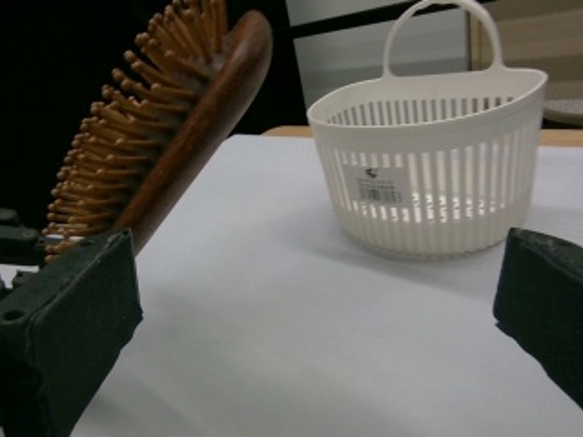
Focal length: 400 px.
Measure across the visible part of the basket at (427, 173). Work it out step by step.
Real span: about 16.1 cm
Edge pixels: (348, 232), (513, 67)
Span in the image = sqrt((513 - 348)^2 + (232 - 67)^2) = 233 px
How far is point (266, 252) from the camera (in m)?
0.337
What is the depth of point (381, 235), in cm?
28.6
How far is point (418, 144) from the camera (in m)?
0.231
